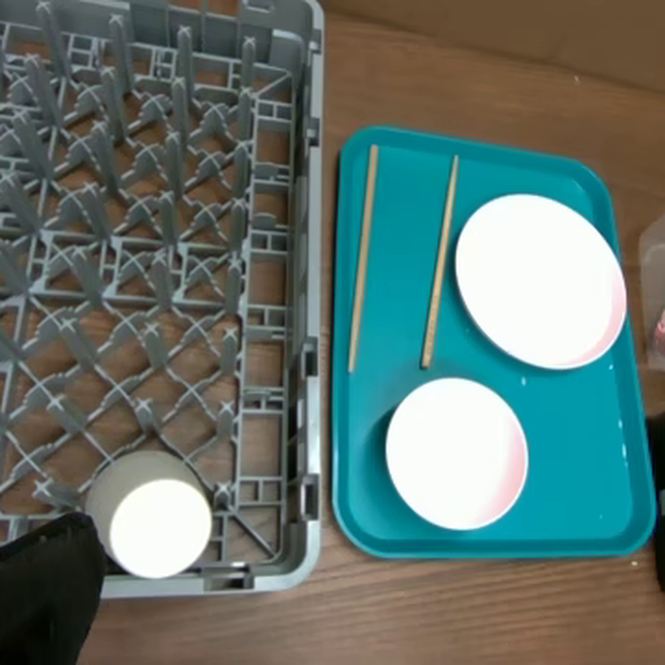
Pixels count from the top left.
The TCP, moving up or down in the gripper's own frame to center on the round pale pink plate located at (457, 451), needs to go 9.4in down.
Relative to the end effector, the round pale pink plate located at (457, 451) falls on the right.
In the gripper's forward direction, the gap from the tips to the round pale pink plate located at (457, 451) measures 13.4in.
